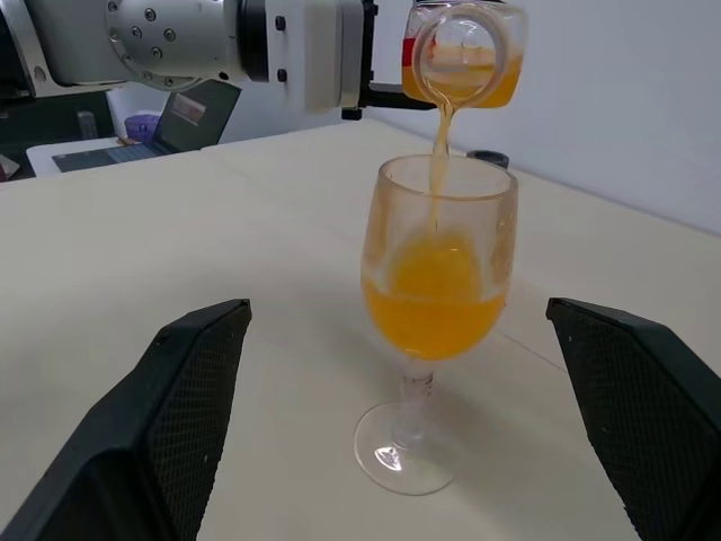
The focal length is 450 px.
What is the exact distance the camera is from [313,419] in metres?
0.285

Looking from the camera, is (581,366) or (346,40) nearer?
(581,366)

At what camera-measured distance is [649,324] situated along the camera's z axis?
3.01 inches

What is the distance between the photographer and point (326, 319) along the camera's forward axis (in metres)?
0.371

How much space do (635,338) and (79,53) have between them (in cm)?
26.8

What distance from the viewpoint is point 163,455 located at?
0.199ft

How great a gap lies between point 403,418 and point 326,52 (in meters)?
0.221

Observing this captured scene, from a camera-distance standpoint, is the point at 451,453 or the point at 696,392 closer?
the point at 696,392

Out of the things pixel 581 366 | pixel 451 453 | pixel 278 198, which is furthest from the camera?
pixel 278 198

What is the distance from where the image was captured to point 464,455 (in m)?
0.272

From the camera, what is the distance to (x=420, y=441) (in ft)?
0.913

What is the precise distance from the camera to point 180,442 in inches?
2.58

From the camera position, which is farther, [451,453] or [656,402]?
[451,453]

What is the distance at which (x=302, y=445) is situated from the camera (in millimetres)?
269

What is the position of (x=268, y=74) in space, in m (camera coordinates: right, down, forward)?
(-0.044, -0.102, 0.231)

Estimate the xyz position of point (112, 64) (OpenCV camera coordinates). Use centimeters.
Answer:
(-12.6, -10.7, 23.0)

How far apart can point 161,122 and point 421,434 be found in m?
1.049

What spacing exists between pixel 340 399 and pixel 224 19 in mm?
233

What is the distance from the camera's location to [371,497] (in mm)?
245

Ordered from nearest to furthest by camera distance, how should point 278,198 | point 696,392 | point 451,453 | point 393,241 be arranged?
point 696,392
point 393,241
point 451,453
point 278,198

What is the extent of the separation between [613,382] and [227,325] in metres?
0.072

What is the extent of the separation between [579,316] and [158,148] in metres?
1.086

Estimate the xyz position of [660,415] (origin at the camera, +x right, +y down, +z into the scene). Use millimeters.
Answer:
(46, 22, 66)
